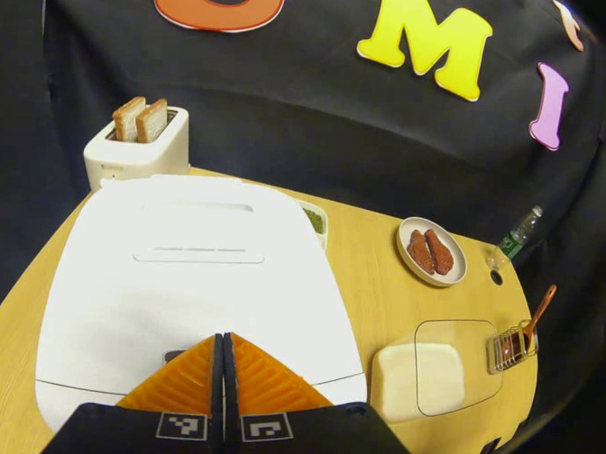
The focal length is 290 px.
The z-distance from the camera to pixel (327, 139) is 62.9 cm.
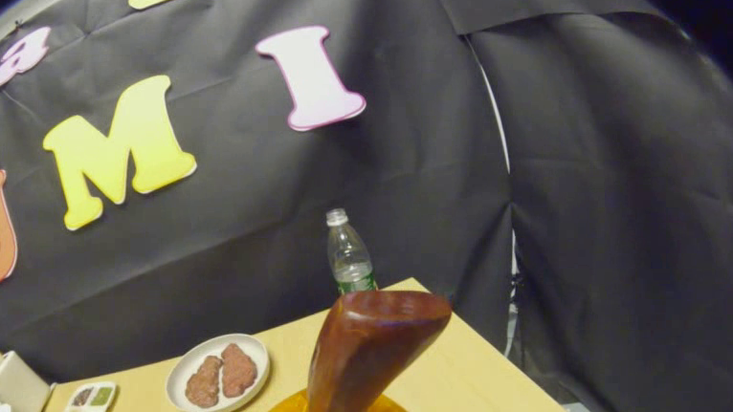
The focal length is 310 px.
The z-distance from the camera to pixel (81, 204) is 46.5 cm.
